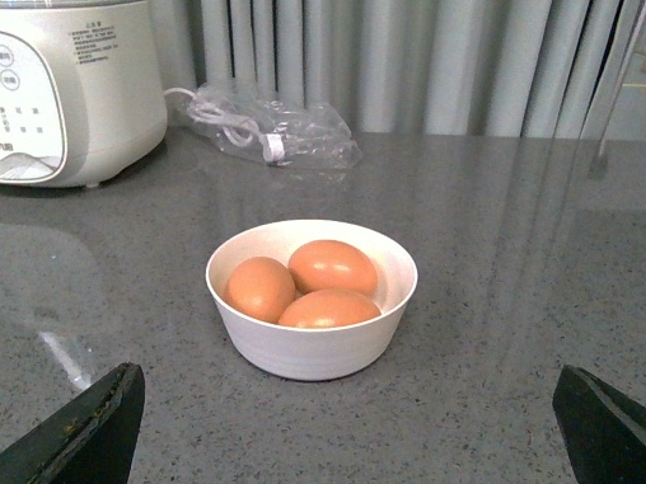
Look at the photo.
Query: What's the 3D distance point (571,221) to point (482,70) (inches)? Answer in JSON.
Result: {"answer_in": 12.1}
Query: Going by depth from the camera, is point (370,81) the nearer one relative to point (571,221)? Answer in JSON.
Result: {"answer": false}
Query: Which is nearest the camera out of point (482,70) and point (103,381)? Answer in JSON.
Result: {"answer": "point (103,381)"}
